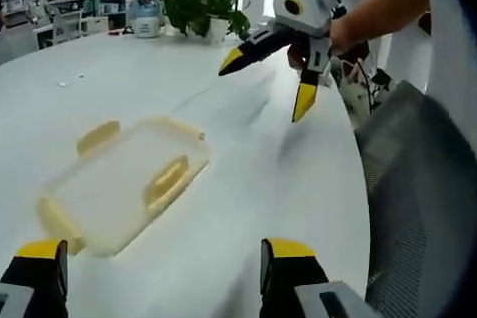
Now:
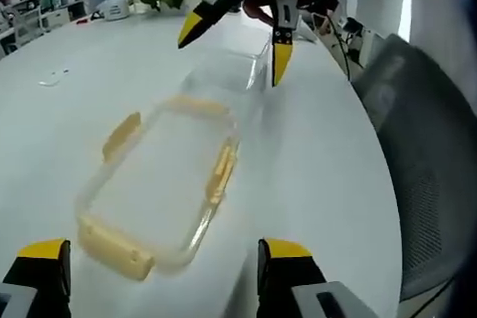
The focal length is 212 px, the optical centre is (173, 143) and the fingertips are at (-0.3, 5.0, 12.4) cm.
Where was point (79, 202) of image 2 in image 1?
[45, 187]
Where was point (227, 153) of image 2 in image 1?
[177, 169]
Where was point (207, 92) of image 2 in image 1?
[193, 116]
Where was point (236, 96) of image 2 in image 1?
[221, 124]
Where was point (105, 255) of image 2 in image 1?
[52, 229]
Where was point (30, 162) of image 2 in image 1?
[24, 146]
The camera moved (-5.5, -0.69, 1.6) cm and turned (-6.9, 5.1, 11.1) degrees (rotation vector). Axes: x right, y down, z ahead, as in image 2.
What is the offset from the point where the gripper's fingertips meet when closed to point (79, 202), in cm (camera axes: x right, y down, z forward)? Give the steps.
Same point in image 1: (45, 187)
Lens distortion: too large to triangulate
Estimated depth ≈ 17.4 cm
Right of the camera ≈ -8.5 cm
Down from the camera ≈ 5.3 cm
From the fingertips = (right, down, depth) - fingertips = (-8.5, 5.3, 17.4) - (-0.3, 5.0, 12.4) = (-8.2, 0.3, 5.0) cm
Would closing now pinch that exact spot? no
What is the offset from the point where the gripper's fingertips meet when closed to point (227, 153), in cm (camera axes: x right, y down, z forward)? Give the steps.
Same point in image 1: (177, 169)
Lens distortion: small
Without the rotation = (177, 169) rotated by (6.9, -5.1, -11.1) degrees = (161, 144)
Parallax in x = 161 - 227 = -66 px
Pixels from centre = 161 - 173 = -12 px
Depth = (focal length · move right - pixels from centre · move ahead) / parallax = (212 · (-5.5) - (-12) · 1.6) / (-66) = (-1166 - (-19.2)) / (-66) = -1146.8 / (-66) = 17.4 cm
Right of the camera ≈ 4.6 cm
Down from the camera ≈ 0.8 cm
From the fingertips = (right, down, depth) - fingertips = (4.6, 0.8, 17.4) - (-0.3, 5.0, 12.4) = (4.9, -4.2, 5.0) cm
Would closing now pinch that exact spot? no
